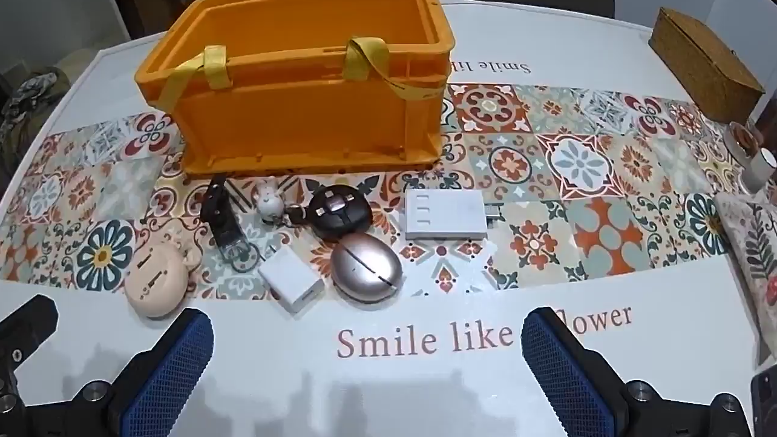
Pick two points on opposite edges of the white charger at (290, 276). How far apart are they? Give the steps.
True span ~ 3.6 cm
Edges: (274, 291), (306, 263)
Span in pixels = sqrt((306 - 274)**2 + (291 - 263)**2) = 43 px
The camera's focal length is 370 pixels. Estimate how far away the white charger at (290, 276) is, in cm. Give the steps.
Depth = focal length * true span / span in pixels = 370 * 3.6 / 43 = 31.0 cm
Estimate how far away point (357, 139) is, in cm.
37.0
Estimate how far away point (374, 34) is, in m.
0.435
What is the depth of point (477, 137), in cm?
41.6
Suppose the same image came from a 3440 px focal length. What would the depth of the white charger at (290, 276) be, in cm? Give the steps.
Depth = focal length * true span / span in pixels = 3440 * 3.6 / 43 = 288.0 cm
